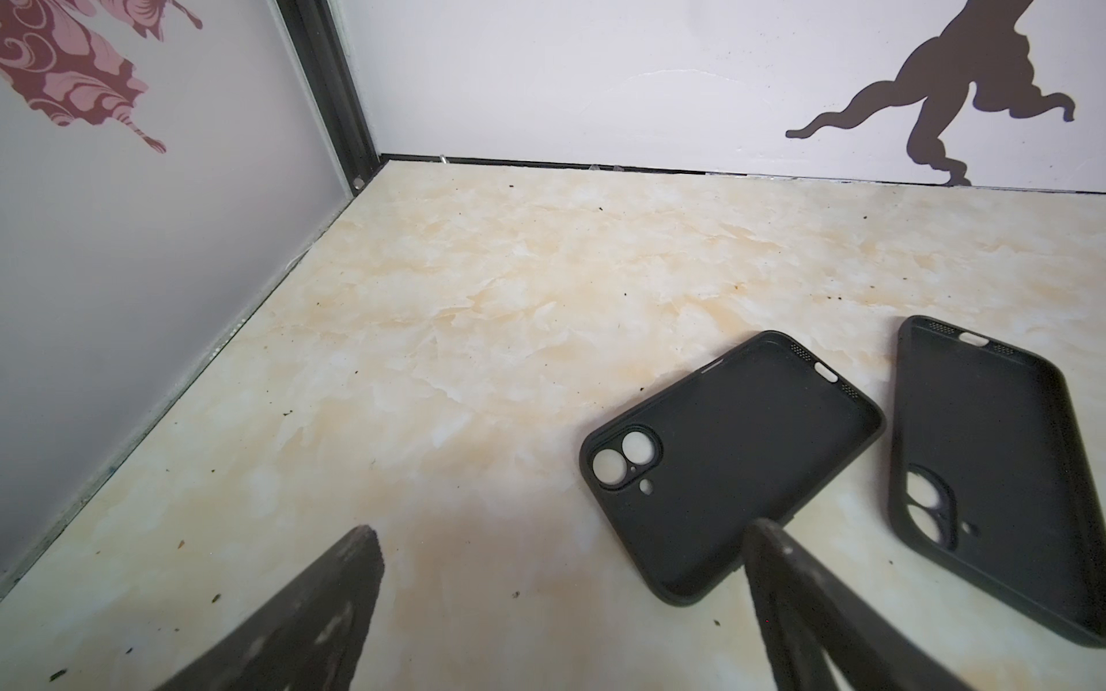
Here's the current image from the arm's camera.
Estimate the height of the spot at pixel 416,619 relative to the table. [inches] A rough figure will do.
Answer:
0 in
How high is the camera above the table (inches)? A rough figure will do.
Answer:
7 in
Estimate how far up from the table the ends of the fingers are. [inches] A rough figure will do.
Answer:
3 in
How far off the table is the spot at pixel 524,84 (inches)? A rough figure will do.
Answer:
2 in
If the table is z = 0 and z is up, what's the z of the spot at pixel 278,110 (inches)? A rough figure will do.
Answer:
2 in
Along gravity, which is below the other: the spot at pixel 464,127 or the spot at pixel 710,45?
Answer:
The spot at pixel 464,127
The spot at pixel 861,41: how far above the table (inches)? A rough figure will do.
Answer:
4 in
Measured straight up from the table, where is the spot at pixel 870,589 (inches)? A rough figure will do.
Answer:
0 in
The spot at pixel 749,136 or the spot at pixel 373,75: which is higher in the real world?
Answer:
The spot at pixel 373,75
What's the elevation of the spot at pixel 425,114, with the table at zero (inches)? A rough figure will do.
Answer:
1 in
